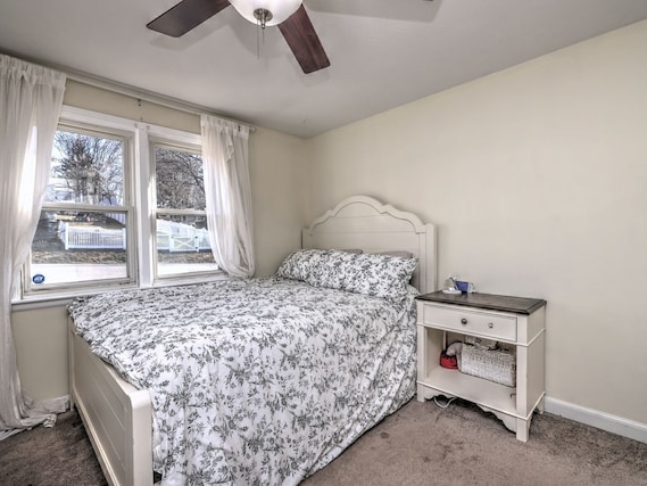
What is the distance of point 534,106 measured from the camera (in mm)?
2015

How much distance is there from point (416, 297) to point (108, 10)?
2385mm

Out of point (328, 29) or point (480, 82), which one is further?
point (480, 82)

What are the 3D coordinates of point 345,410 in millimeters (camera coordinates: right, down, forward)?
(122, 914, 1714)

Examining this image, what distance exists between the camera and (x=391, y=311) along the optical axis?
2.13 m

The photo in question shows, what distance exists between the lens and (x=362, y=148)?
10.1ft

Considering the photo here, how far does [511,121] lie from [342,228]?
1.66 metres

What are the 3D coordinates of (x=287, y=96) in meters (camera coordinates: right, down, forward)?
(-0.29, -1.18, 2.54)

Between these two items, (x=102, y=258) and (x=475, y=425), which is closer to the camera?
(x=475, y=425)

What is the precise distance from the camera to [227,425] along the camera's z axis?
4.11 ft

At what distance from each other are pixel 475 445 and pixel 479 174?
1744 mm

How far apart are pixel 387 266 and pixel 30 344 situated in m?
2.42

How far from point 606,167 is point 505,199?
55 centimetres

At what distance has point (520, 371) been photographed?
172 cm

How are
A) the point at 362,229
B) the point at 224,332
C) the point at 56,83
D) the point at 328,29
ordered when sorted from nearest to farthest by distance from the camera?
1. the point at 224,332
2. the point at 328,29
3. the point at 56,83
4. the point at 362,229

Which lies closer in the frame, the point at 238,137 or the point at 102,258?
the point at 102,258

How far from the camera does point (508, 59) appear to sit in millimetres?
2015

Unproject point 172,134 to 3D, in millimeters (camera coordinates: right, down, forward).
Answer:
(-1265, -908, 2691)

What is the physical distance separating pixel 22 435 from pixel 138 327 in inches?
50.2

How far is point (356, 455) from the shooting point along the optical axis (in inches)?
64.4

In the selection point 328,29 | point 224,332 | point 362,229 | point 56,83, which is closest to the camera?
point 224,332

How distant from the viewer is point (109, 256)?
2.47 m

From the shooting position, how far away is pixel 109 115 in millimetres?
2370
